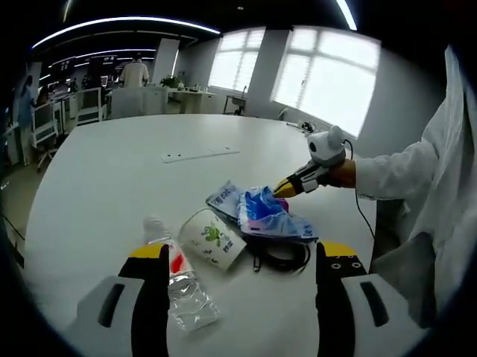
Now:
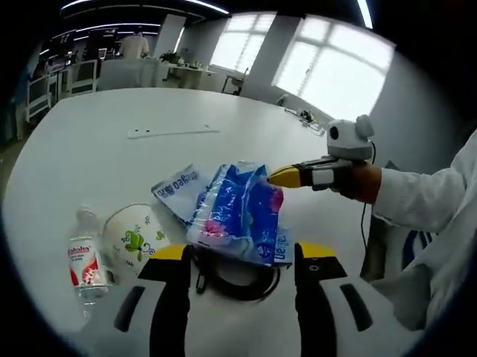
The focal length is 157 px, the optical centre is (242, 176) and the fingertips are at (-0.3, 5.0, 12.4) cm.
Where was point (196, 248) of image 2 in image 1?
[249, 238]
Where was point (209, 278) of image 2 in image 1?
[262, 258]
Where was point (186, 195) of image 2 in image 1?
[232, 203]
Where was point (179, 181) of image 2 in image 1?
[224, 193]
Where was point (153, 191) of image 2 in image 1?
[207, 202]
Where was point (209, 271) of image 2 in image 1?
[262, 253]
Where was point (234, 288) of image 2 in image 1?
[282, 262]
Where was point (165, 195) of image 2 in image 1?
[217, 204]
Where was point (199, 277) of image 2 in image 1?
[254, 258]
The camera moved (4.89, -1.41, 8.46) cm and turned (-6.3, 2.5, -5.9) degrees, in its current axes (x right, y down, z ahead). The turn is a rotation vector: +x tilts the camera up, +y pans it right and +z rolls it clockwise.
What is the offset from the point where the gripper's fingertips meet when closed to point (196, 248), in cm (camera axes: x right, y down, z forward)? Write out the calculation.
In image 1: (249, 238)
Lens distortion: too large to triangulate
Depth by eye ≈ 18.0 cm
Right of the camera ≈ -5.9 cm
Down from the camera ≈ 9.1 cm
Offset = (right, down, depth) - fingertips = (-5.9, 9.1, 18.0) - (-0.3, 5.0, 12.4) = (-5.6, 4.1, 5.6) cm
Between the fingers? no
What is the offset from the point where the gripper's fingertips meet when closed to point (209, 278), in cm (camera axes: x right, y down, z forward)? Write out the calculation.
In image 1: (262, 258)
Lens distortion: too large to triangulate
Depth by eye ≈ 16.3 cm
Right of the camera ≈ -4.2 cm
Down from the camera ≈ 12.7 cm
Offset = (right, down, depth) - fingertips = (-4.2, 12.7, 16.3) - (-0.3, 5.0, 12.4) = (-3.9, 7.7, 3.9) cm
Between the fingers? no
